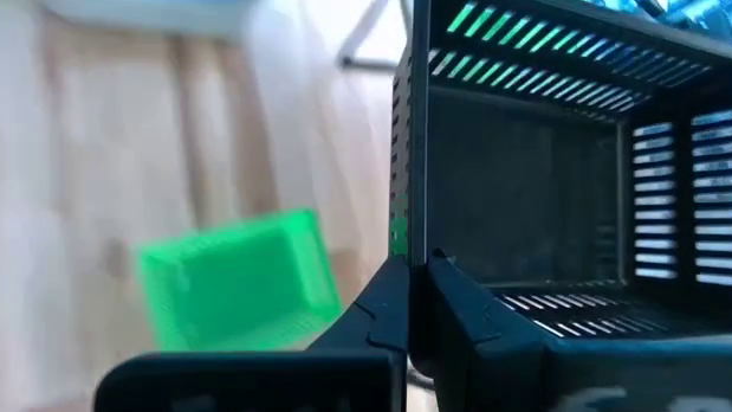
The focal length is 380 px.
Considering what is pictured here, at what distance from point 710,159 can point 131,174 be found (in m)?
0.424

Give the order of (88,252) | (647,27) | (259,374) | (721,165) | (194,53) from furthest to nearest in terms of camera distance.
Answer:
1. (194,53)
2. (88,252)
3. (721,165)
4. (647,27)
5. (259,374)

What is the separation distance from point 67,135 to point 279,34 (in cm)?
24.7

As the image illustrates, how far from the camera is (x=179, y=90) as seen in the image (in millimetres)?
395

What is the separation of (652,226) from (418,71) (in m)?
0.172

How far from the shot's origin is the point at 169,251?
0.325 metres

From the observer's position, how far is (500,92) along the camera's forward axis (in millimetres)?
187

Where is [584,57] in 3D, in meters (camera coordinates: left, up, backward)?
(-0.096, 0.065, -0.165)

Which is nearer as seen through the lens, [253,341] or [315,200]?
[253,341]

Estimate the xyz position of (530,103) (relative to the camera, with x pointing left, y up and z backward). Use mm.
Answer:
(-84, 52, -194)

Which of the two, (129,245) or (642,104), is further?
(129,245)

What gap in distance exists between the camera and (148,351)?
1.104ft

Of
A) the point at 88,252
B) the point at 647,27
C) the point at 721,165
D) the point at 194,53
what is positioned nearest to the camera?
the point at 647,27

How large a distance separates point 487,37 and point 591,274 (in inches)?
5.16

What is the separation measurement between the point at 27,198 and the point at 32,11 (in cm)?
17.1

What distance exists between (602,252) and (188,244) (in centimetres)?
30.9

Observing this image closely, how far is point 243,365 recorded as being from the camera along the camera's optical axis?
0.115ft

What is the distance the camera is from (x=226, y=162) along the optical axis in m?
0.403

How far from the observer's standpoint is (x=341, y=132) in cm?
47.9

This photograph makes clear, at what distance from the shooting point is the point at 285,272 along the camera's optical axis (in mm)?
407

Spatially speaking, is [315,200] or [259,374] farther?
[315,200]

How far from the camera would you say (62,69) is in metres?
0.349

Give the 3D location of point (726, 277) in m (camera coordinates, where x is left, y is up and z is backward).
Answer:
(-0.170, -0.034, -0.175)
